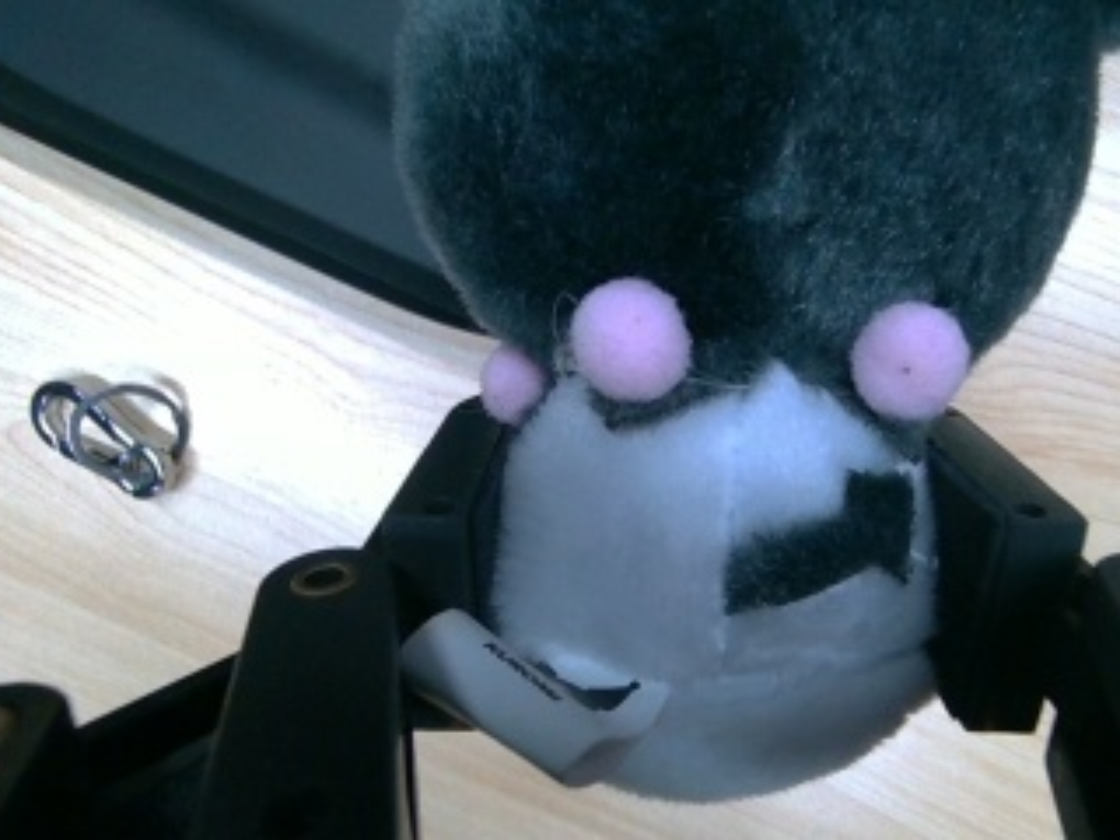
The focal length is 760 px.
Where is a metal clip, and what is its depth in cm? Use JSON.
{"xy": [134, 456], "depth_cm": 23.3}
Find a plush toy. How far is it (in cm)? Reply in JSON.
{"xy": [747, 187], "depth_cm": 6.6}
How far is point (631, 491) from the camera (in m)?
0.075
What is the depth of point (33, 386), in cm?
23.7
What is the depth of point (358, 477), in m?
0.238
